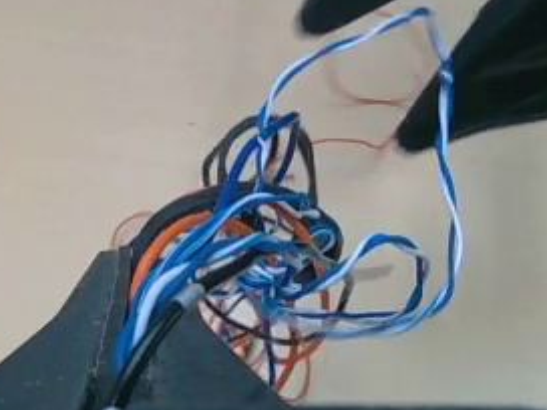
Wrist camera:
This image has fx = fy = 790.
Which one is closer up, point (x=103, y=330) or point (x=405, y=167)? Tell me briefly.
Point (x=103, y=330) is the nearer one.
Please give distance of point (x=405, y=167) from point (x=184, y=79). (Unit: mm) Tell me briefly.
Estimated: 167 mm.
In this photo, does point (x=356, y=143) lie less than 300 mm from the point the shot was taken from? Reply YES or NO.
NO
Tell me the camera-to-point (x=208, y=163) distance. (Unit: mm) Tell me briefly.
Roughly 507 mm.
